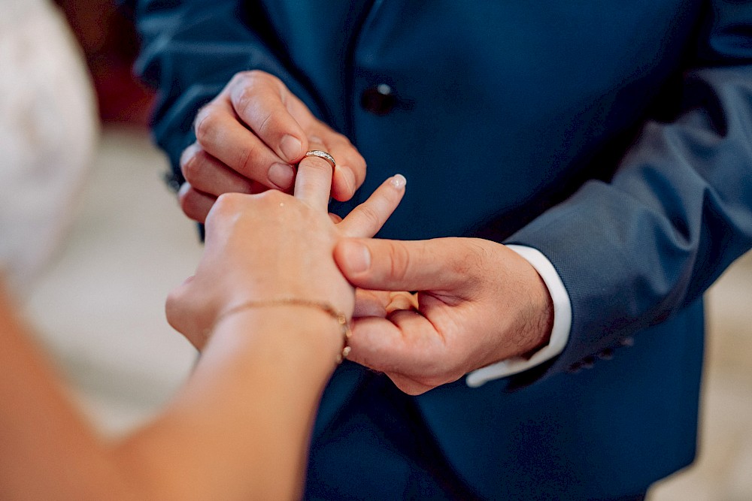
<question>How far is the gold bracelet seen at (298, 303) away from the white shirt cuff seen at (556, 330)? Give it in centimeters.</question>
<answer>17.7 cm</answer>
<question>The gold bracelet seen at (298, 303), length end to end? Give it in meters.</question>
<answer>0.061 m</answer>
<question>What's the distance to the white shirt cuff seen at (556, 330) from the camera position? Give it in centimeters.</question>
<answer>57.3 cm</answer>
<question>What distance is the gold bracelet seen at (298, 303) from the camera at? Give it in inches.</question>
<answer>18.2 in</answer>
